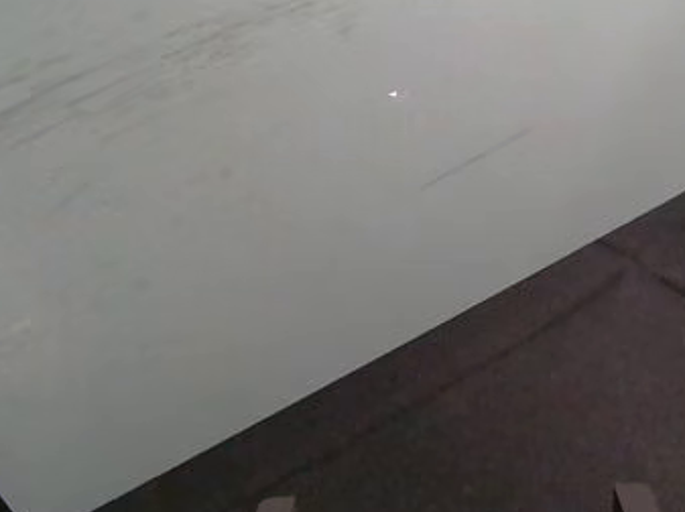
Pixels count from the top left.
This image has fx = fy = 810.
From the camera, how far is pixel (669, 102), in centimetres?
67.5 cm
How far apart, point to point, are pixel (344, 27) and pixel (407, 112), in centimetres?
8.4 cm
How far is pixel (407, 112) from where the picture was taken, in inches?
25.7 in
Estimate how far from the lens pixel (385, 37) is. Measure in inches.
24.9 in
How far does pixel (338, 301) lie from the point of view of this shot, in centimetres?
70.2 cm
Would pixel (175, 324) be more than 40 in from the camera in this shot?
Nope
